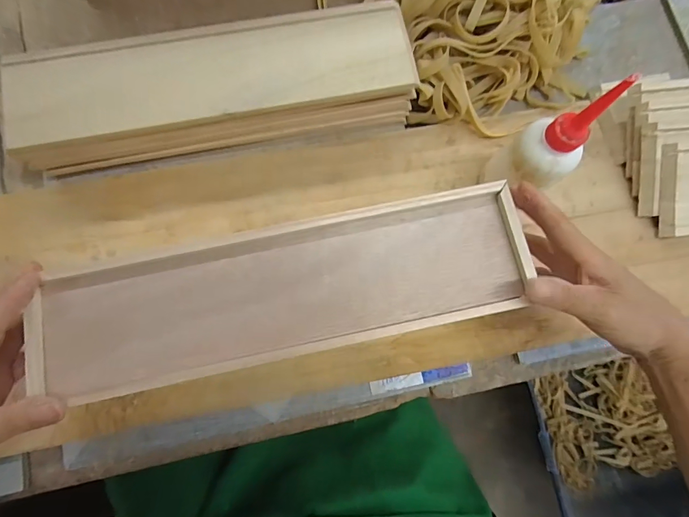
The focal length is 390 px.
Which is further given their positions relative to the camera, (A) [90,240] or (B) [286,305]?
(A) [90,240]

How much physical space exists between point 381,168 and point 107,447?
1.271ft

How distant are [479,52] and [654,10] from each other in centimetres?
27.5

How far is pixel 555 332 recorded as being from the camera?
0.399 meters

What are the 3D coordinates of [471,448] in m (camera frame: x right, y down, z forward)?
(0.342, 0.513, 1.053)

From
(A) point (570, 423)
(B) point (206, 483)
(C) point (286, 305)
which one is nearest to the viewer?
(C) point (286, 305)

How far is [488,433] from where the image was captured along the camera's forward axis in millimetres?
1061

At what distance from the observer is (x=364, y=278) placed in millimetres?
306

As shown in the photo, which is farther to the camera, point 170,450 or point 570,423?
point 570,423

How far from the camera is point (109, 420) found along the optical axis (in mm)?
358

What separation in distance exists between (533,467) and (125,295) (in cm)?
112.5

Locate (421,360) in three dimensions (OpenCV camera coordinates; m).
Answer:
(0.076, 0.101, 0.384)

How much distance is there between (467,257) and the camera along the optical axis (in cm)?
31.7

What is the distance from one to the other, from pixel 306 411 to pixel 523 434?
2.967ft

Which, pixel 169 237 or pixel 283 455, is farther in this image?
pixel 283 455

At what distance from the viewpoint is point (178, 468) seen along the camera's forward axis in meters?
0.450

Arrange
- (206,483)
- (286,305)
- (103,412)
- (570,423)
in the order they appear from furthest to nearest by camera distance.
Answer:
(570,423), (206,483), (103,412), (286,305)

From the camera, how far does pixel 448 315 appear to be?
302 mm

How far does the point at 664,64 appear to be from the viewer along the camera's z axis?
47.8cm

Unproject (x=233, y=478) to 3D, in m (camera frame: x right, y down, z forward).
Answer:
(-0.125, 0.247, 0.431)

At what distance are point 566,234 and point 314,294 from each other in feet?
0.663

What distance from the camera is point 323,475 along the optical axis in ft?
1.381

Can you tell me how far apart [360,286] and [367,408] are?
0.152 m
